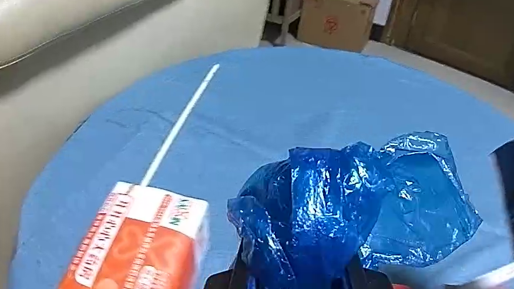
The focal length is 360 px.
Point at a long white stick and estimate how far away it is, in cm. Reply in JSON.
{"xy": [179, 124], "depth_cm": 48.1}
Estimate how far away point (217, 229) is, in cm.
36.0
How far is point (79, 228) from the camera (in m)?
0.322
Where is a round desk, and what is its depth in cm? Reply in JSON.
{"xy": [328, 94], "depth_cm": 60.8}
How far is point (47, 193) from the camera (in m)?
0.345
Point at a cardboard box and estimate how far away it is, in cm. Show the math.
Pixel: (337, 14)
Opposite edges: (301, 11), (372, 22)
Size in the image = √((372 - 301)² + (22 - 11)²) = 72 px
Actual size ≈ 46.9 cm
Distance from the camera = focal length · actual size / size in the image = 360 · 46.9 / 72 = 234.5 cm
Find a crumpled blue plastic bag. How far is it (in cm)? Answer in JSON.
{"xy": [340, 212], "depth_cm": 9.7}
